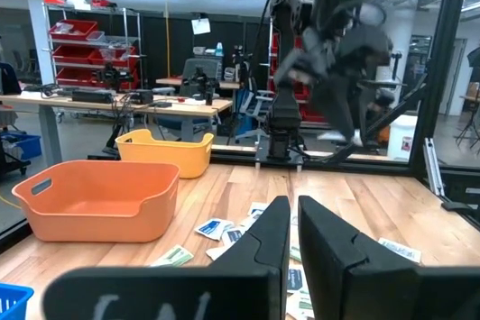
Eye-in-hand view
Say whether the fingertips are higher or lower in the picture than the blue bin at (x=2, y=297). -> higher
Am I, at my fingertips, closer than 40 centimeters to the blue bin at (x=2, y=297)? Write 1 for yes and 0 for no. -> 1
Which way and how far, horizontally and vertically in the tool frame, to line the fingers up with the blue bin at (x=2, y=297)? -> 24.4 centimeters to the left, 14.5 centimeters down
